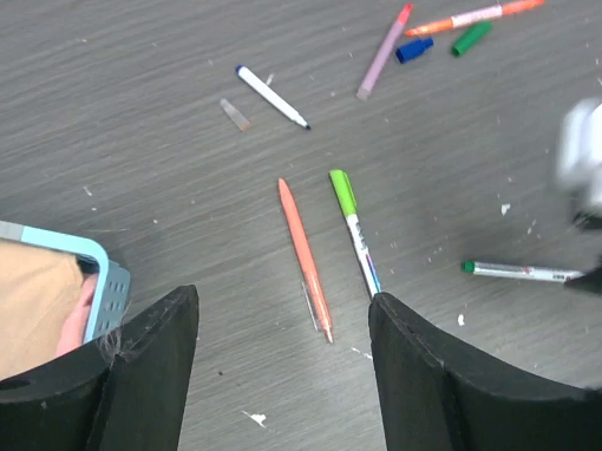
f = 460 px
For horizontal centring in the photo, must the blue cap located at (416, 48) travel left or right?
Left
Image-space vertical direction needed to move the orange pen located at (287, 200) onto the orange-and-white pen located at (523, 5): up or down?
Up
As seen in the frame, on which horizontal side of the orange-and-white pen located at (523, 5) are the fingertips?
Left
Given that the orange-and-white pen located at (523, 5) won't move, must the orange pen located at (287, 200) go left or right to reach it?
Right
